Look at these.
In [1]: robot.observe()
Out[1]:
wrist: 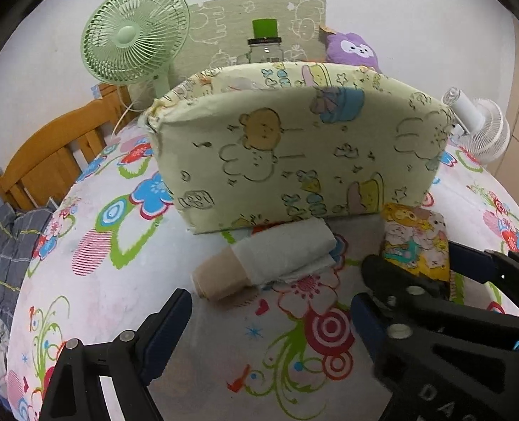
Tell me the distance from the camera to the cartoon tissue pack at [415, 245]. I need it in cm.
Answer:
10.6 centimetres
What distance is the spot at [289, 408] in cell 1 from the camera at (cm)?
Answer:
7.3 centimetres
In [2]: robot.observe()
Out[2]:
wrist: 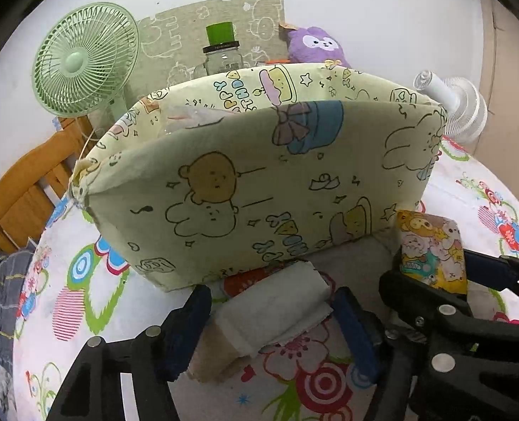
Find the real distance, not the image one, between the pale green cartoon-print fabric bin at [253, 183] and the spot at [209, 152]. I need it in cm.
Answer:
2.3 centimetres
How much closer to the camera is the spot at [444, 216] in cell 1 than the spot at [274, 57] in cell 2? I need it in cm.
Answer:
32.1 centimetres
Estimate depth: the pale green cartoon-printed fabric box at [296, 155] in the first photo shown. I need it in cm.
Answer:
11.6 centimetres
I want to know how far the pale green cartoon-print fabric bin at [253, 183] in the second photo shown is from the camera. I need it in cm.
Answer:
8.5 centimetres
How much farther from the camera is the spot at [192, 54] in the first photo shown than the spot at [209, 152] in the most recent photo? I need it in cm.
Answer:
37.9 centimetres
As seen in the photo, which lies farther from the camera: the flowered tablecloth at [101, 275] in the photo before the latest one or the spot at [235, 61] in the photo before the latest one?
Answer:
the spot at [235, 61] in the photo before the latest one
